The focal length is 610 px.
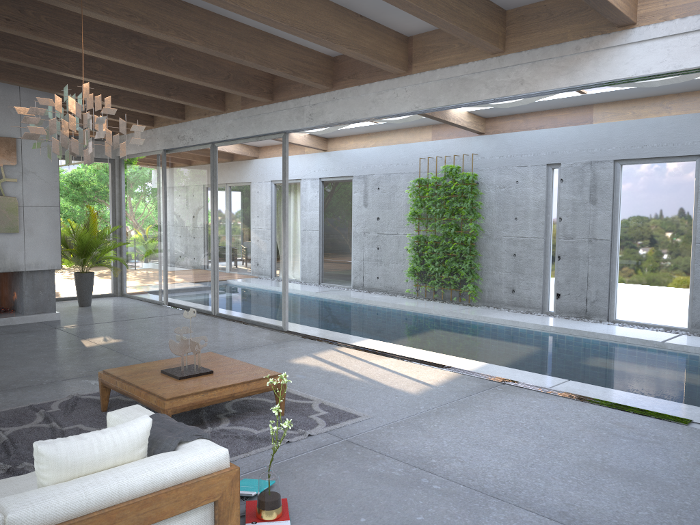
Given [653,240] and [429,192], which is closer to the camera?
[653,240]

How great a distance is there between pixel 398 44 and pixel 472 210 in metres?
5.06

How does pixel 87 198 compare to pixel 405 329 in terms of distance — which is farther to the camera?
pixel 87 198

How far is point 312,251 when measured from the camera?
46.8ft

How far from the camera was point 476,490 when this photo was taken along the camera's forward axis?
357 cm

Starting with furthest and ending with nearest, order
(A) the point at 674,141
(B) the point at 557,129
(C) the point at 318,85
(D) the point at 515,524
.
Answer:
(B) the point at 557,129 > (A) the point at 674,141 > (C) the point at 318,85 > (D) the point at 515,524

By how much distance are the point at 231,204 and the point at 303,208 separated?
5.22 m

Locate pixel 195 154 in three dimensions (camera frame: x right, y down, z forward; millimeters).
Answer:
(-2527, -1776, 9937)

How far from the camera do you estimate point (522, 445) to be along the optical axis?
4.28 metres

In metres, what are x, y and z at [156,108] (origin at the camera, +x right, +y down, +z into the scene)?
(-3.02, -2.41, 9.46)

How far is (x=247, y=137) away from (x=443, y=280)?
465 centimetres

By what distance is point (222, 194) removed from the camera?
943cm

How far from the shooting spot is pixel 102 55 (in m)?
6.54

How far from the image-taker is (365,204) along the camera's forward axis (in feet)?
42.5

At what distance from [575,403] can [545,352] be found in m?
2.34

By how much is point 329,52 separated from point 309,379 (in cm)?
381

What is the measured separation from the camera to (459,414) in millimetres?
4933

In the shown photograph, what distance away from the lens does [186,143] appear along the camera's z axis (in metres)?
9.85

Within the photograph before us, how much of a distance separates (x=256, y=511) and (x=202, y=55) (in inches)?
230

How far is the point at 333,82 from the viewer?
730 cm

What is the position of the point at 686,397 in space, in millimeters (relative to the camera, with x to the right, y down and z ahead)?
(3153, 1265, 5678)

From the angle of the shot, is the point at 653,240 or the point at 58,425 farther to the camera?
the point at 653,240

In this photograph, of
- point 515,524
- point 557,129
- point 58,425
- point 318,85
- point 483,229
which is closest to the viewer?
point 515,524
